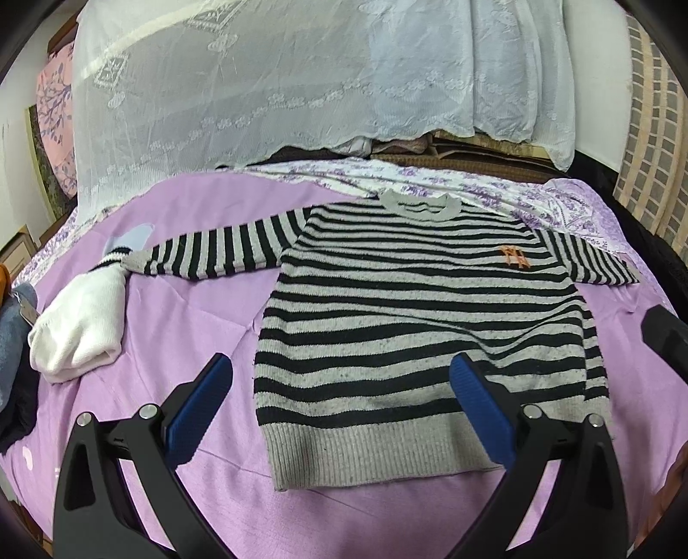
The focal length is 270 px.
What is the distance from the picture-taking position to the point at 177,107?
0.591 metres

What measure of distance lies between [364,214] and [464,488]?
427 mm

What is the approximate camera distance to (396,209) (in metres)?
0.470

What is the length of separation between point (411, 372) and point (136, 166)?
1051 millimetres

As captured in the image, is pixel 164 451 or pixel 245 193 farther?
pixel 245 193

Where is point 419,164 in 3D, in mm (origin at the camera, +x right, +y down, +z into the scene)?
(231, -348, 698)

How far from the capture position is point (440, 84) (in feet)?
1.752

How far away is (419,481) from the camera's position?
0.485ft

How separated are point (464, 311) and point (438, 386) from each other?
0.120m

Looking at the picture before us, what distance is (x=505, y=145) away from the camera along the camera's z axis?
0.623m

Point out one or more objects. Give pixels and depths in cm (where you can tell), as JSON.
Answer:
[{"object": "folded white garment", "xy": [82, 327]}, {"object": "white lace cover", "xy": [280, 86]}, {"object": "floral sheet", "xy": [473, 189], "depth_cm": 48.5}, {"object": "purple bedsheet", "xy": [207, 310], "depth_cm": 29.9}, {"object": "small black-and-grey striped sweater", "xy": [426, 310], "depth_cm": 27.6}]

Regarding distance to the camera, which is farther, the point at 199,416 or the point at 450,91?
the point at 450,91

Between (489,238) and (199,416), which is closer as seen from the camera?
(199,416)

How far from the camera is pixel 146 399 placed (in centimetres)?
19.1

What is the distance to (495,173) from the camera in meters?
0.673

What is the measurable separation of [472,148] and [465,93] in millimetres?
184

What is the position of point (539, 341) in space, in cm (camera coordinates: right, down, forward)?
(19.3, 5.7, 19.8)

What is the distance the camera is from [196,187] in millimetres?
601
